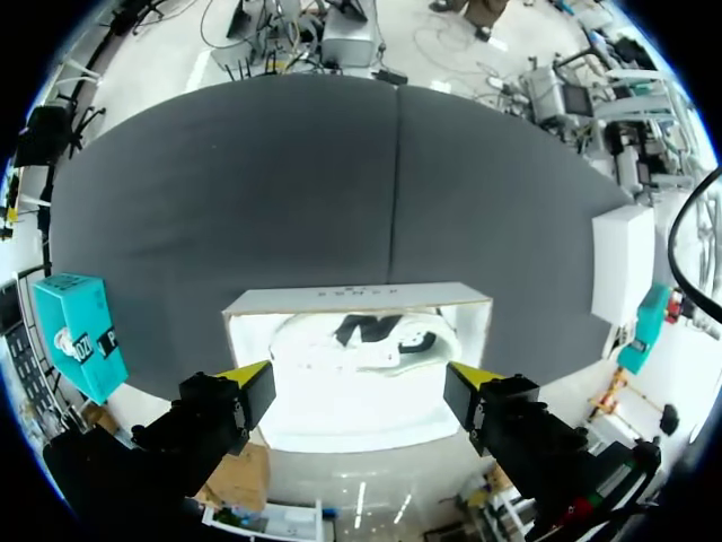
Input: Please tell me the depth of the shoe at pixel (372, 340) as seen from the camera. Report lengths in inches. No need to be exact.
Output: 13
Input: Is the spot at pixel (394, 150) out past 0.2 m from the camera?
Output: yes
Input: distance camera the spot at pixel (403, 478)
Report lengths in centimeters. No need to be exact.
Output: 161
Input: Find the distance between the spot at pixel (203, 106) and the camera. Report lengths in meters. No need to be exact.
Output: 0.28
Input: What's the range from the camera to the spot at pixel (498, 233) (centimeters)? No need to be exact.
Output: 40
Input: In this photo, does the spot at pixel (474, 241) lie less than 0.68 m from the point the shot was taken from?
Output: yes
